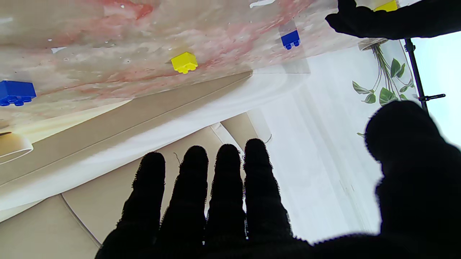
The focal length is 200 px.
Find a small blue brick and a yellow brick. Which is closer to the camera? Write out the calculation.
Small blue brick: pixel (16, 91), depth ≈ 23.6 cm
Yellow brick: pixel (184, 61), depth ≈ 32.9 cm
Compare the depths: 23.6 < 32.9
Closer to the camera: small blue brick
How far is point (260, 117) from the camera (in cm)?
62.8
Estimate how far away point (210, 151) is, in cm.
55.5
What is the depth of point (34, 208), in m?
0.410
